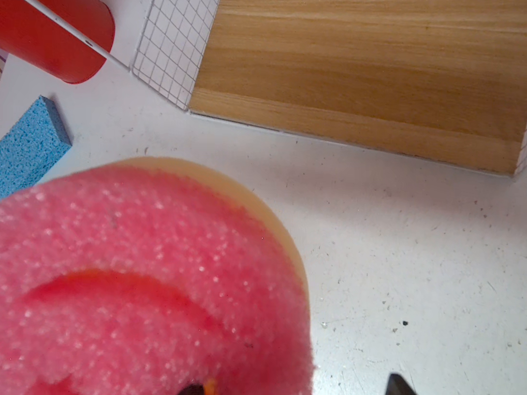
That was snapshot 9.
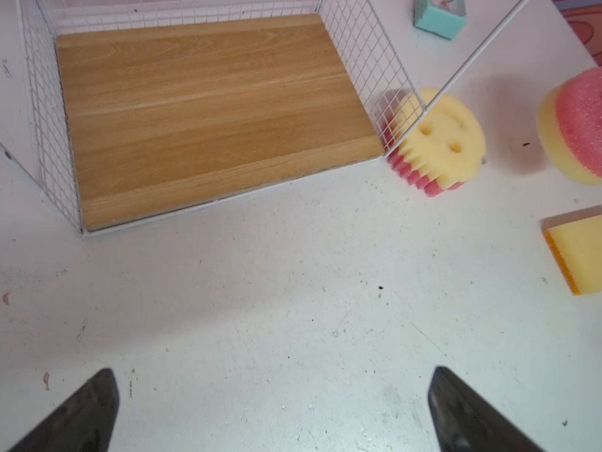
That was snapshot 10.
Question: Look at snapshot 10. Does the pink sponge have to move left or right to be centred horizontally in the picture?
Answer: left

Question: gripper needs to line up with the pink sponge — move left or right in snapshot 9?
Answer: left

